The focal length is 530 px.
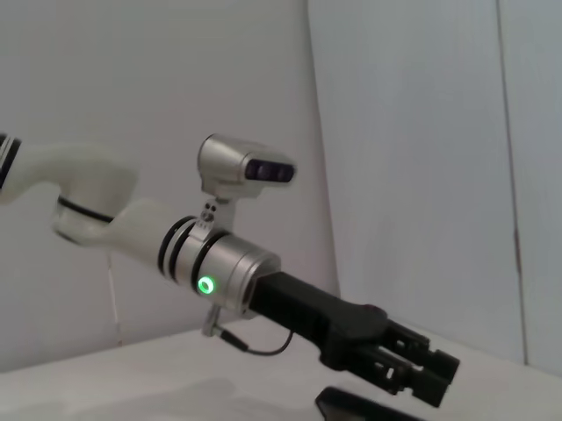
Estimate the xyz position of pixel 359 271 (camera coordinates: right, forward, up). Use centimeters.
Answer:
(11.5, 84.4, -9.5)

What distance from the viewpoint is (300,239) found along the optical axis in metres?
0.874

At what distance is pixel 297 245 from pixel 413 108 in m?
0.299

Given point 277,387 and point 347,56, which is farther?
point 347,56

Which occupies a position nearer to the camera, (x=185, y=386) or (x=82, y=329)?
(x=185, y=386)

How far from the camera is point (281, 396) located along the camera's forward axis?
552mm

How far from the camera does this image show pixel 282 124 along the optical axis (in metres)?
0.849

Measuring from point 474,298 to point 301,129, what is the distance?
1.246 feet

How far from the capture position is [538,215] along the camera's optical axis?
57.0cm

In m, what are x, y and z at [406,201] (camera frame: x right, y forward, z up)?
(0.163, 0.729, 0.015)

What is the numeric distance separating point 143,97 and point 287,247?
32.0 centimetres

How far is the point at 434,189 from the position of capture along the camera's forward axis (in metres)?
0.684

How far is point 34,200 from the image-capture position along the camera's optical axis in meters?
0.714

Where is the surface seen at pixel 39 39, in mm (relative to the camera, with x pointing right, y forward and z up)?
(-324, 701, 225)

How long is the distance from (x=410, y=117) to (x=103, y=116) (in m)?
0.418

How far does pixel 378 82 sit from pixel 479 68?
6.68 inches

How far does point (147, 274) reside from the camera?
780 millimetres

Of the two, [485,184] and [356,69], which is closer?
[485,184]

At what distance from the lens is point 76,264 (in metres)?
0.741

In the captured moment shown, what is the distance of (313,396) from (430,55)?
16.72 inches

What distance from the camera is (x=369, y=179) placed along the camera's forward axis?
31.07 inches
